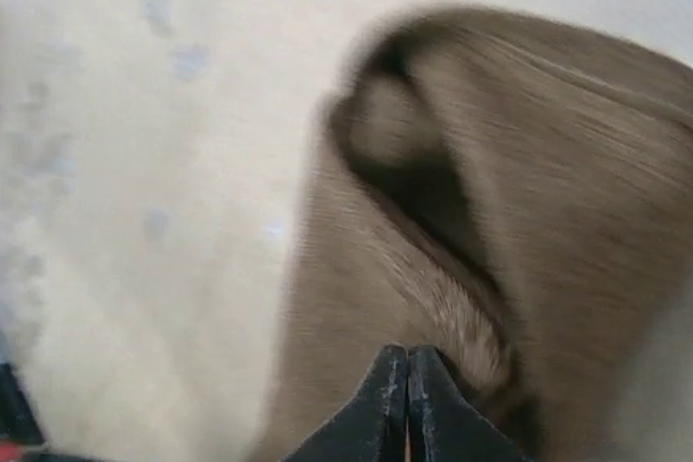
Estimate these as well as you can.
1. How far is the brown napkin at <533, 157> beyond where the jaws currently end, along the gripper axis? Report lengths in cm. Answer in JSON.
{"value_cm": 1.5}
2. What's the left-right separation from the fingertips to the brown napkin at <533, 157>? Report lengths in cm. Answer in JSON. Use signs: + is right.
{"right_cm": 2.3}
